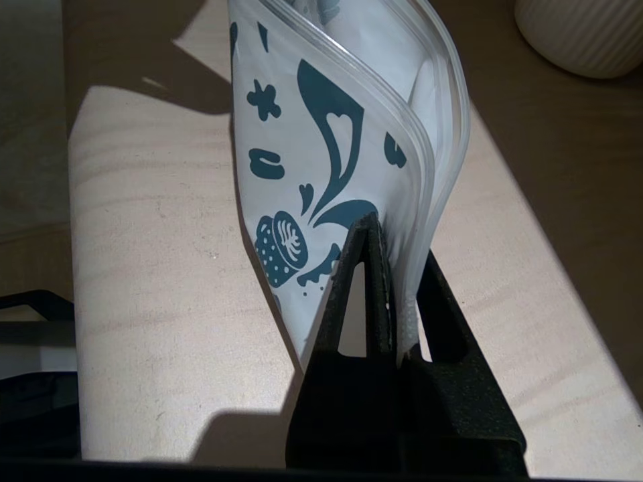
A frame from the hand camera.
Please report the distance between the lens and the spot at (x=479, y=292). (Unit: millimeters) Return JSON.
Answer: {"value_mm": 183}
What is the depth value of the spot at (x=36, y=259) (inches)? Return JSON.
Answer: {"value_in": 37.7}
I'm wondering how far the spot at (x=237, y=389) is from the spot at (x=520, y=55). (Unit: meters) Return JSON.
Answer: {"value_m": 0.256}
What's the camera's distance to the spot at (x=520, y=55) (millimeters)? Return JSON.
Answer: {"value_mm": 265}
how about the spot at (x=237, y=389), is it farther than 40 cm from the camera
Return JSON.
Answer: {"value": false}
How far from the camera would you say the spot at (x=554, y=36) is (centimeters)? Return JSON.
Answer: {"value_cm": 25.0}
